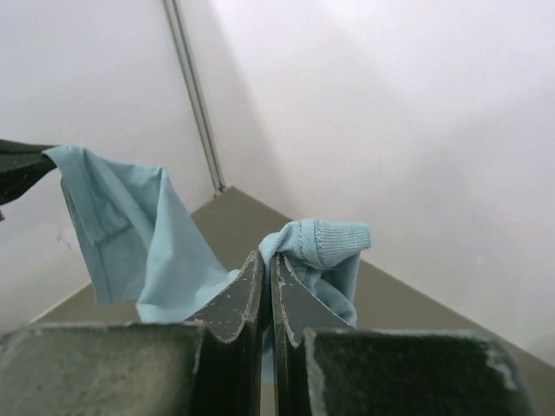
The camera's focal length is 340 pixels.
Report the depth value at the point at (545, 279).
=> 21.3 inches
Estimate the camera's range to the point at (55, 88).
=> 27.7 inches
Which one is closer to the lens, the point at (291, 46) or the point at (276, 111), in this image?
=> the point at (291, 46)
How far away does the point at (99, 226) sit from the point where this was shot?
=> 16.5 inches
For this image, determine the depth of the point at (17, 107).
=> 26.4 inches
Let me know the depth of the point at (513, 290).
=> 23.3 inches
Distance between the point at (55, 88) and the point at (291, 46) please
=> 19.6 inches
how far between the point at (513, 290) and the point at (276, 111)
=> 22.9 inches
